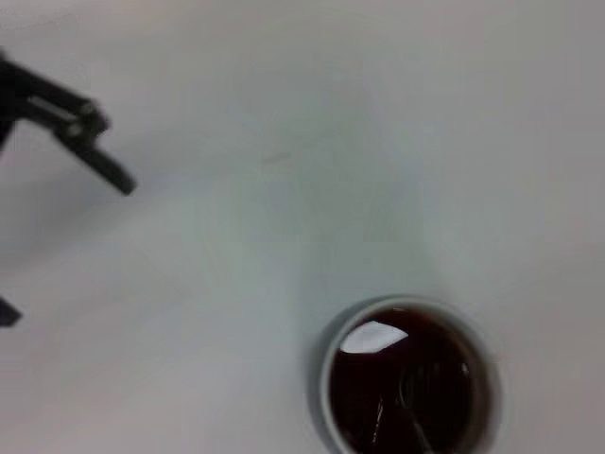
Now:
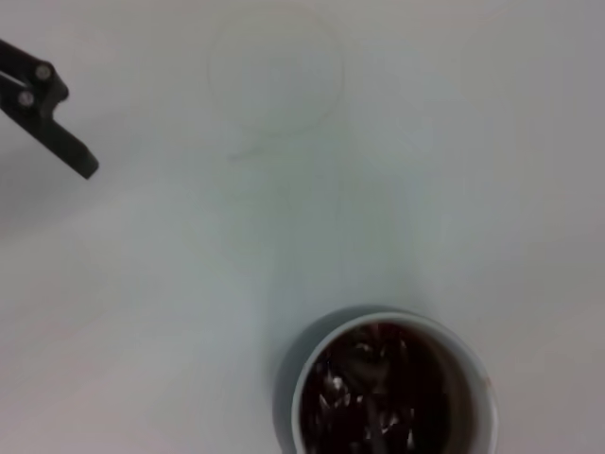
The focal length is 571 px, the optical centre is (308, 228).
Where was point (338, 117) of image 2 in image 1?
[362, 127]
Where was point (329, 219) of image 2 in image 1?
[355, 221]
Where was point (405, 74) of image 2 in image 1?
[424, 85]
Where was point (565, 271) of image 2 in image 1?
[582, 266]
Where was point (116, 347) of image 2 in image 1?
[165, 339]
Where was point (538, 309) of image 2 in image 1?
[555, 302]
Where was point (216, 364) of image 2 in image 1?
[253, 354]
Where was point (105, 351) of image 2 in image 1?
[155, 342]
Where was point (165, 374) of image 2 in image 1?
[209, 362]
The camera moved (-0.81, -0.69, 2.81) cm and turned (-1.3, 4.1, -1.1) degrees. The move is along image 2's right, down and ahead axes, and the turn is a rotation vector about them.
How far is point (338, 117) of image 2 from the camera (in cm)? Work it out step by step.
In image 1: (362, 127)
Lens distortion: small
Without the rotation = (362, 127) rotated by (1.3, -4.1, 1.1) degrees = (323, 115)
Parallax in x = 323 − 338 = -15 px
Pixels from centre = 323 − 308 = 15 px
Depth = (focal length × move right − pixels from centre × move ahead) ÷ parallax = (571 × (-0.81) − 15 × 2.81) ÷ (-15) = (-462.51 − 42.15) ÷ (-15) = -504.66 ÷ (-15) = 33.6 cm
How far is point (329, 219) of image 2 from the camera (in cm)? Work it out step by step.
In image 1: (355, 221)
Lens distortion: small
Without the rotation = (355, 221) rotated by (1.3, -4.1, 1.1) degrees = (314, 209)
Parallax in x = 314 − 329 = -15 px
Pixels from centre = 314 − 308 = 6 px
Depth = (focal length × move right − pixels from centre × move ahead) ÷ parallax = (571 × (-0.81) − 6 × 2.81) ÷ (-15) = (-462.51 − 16.86) ÷ (-15) = -479.37 ÷ (-15) = 32.0 cm
